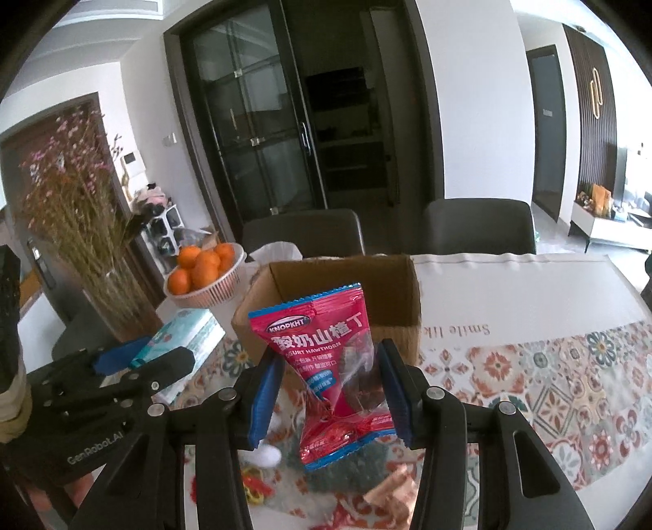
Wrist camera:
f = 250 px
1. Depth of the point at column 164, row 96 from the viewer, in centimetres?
110.4 cm
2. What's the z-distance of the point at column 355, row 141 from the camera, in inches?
56.9 in
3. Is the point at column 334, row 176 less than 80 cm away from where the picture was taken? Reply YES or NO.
NO
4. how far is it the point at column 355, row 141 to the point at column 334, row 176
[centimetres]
29.0 cm
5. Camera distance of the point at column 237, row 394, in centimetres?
7.6 cm
